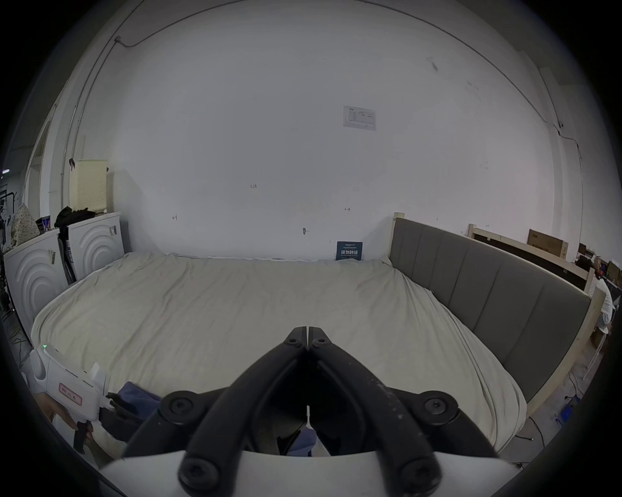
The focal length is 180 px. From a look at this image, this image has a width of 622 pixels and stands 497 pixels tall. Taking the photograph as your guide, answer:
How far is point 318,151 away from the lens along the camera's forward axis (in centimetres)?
106.4

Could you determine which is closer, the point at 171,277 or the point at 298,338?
the point at 298,338

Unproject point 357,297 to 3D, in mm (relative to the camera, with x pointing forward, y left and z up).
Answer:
(715, -189, -197)

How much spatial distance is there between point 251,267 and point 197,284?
333 millimetres

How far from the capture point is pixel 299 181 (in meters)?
1.113

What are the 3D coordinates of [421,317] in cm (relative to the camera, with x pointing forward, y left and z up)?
(54.0, -38.6, -24.1)

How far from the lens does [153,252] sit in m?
1.054

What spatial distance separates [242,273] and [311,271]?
0.366 metres

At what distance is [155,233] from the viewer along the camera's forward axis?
1.146 metres

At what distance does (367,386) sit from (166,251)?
164.5 centimetres

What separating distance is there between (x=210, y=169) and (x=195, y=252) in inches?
24.16

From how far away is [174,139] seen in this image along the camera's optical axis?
953 mm

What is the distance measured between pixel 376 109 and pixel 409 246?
0.957 meters

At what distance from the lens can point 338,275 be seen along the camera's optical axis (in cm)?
93.4

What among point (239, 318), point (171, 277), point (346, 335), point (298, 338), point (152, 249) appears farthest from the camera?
point (152, 249)

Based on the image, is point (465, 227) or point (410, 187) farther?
point (465, 227)

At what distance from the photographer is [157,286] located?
2.131 feet

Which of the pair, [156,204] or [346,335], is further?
[156,204]

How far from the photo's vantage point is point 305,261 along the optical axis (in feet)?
3.818

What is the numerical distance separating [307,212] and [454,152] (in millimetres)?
1307

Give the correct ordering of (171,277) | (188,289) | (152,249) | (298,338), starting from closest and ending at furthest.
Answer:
(298,338) → (188,289) → (171,277) → (152,249)

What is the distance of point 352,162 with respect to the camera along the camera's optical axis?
3.577 ft

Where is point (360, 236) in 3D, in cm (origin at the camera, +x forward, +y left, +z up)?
(122.7, -33.8, 8.9)
